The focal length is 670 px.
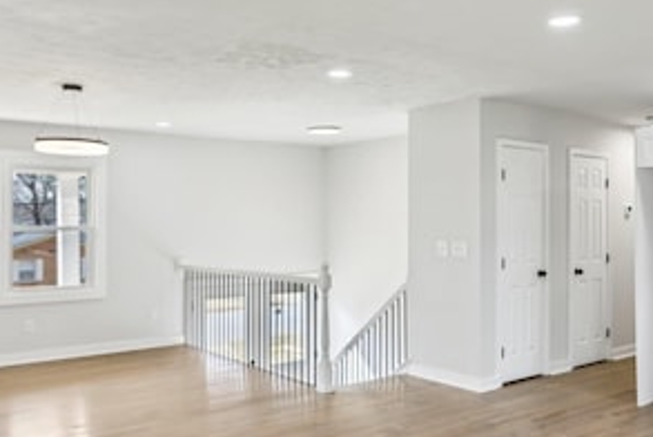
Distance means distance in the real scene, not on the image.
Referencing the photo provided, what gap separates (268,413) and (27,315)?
348cm

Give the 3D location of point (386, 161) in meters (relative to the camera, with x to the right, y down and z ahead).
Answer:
(0.78, -0.72, 8.57)

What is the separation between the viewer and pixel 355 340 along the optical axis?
7466 mm

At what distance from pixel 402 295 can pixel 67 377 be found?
3.35 meters

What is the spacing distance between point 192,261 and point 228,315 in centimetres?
105

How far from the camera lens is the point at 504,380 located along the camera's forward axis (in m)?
5.91

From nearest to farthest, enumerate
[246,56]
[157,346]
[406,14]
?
1. [406,14]
2. [246,56]
3. [157,346]

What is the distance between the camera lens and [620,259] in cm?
723

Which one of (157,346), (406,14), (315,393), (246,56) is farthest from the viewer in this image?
(157,346)

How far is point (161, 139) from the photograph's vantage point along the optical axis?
8210 mm

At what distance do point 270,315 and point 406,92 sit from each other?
2.75 m

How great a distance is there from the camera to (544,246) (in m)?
6.28

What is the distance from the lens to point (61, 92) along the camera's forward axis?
18.3ft

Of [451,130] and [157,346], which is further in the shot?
[157,346]

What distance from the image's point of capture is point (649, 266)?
17.4ft

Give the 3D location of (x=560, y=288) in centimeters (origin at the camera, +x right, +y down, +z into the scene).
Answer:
(228, 68, 644)

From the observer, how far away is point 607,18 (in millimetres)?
3463

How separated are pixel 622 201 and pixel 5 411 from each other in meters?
6.36

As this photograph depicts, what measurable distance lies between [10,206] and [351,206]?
13.6 ft

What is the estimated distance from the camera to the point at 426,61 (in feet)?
14.6

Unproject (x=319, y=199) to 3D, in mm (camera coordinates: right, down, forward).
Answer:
(-80, -266, 9529)

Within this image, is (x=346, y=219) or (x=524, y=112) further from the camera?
(x=346, y=219)

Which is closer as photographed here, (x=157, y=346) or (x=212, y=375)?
(x=212, y=375)
